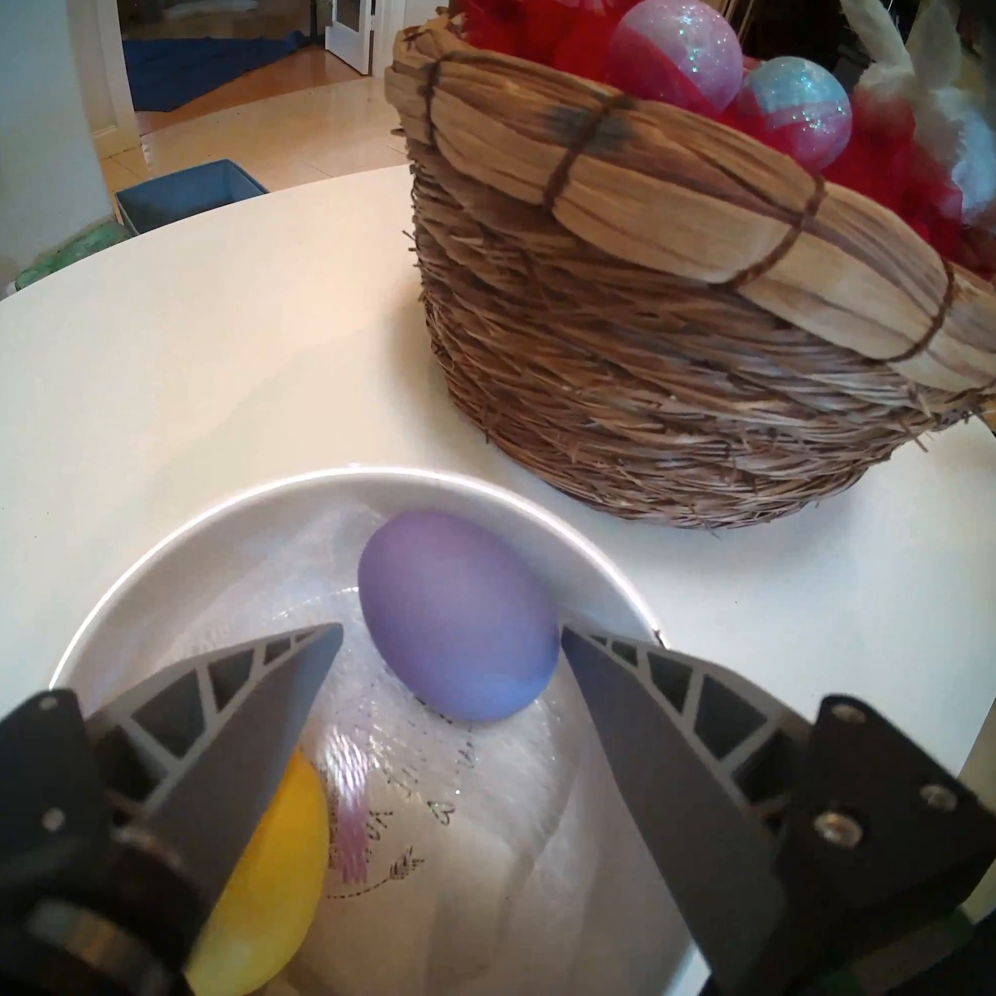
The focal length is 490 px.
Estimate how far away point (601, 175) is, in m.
0.086
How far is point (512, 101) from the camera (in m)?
0.089
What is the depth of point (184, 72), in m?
2.459
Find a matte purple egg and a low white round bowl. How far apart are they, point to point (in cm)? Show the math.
Matte purple egg: at (458, 620), depth ~ 10.8 cm
Low white round bowl: at (200, 530), depth ~ 10.8 cm
Difference in the image plane ~ 6.3 cm
Depth difference = 10.8 - 10.8 = 0.0 cm
Total distance = sqrt(difference in the image plane**2 + depth difference**2) = sqrt(6.3**2 + 0.0**2) = 6.3 cm
